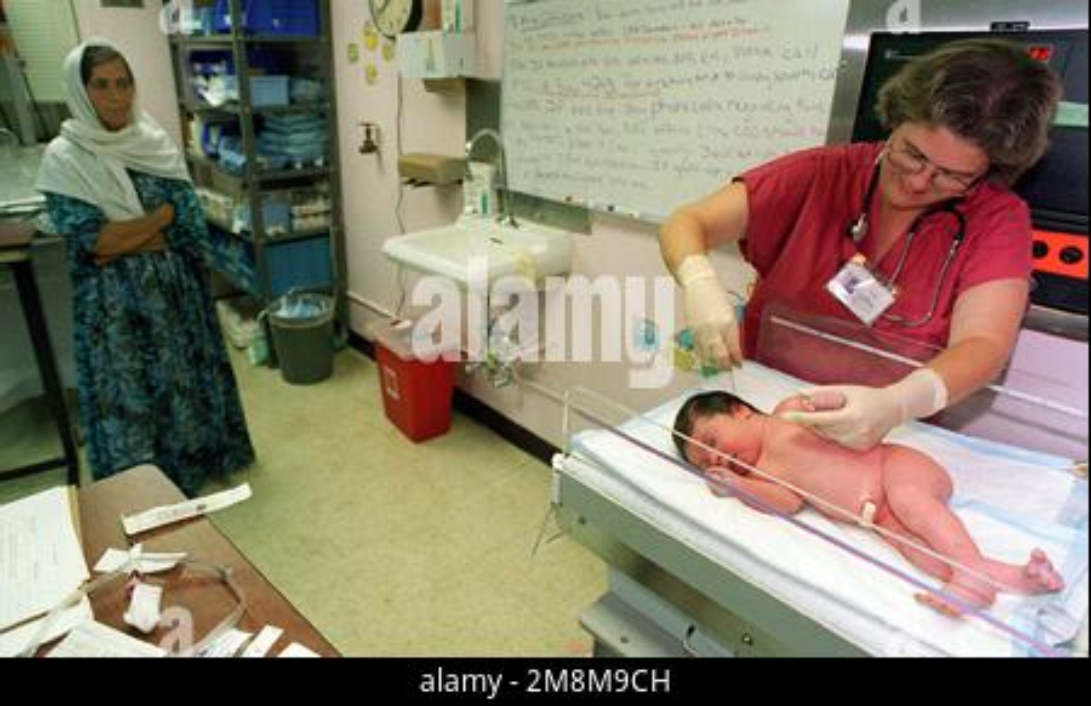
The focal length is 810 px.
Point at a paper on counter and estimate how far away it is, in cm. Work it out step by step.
Location: (185, 510)
Opposite edges: (124, 527), (250, 491)
Size in pixels = √((250 − 124)² + (527 − 491)²) = 131 px
Physical size ≈ 19.0 cm
Depth = focal length × physical size / size in pixels = 810 × 19.0 / 131 = 117.5 cm
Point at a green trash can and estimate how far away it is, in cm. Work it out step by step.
Location: (304, 336)
Opposite edges: (299, 294), (309, 384)
Size in pixels = √((309 − 299)² + (384 − 294)²) = 91 px
Physical size ≈ 34.1 cm
Depth = focal length × physical size / size in pixels = 810 × 34.1 / 91 = 303.5 cm
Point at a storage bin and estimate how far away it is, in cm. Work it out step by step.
Location: (413, 384)
Opposite edges: (386, 323), (435, 435)
Size in pixels = √((435 − 386)² + (435 − 323)²) = 122 px
Physical size ≈ 40.1 cm
Depth = focal length × physical size / size in pixels = 810 × 40.1 / 122 = 266.2 cm
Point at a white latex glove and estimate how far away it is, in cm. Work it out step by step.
Location: (871, 408)
Opposite edges: (784, 418), (946, 391)
Size in pixels = √((946 − 784)² + (418 − 391)²) = 164 px
Physical size ≈ 22.4 cm
Depth = focal length × physical size / size in pixels = 810 × 22.4 / 164 = 110.6 cm
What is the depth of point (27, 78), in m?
2.95
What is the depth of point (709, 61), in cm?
175.3
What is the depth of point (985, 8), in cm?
131.6
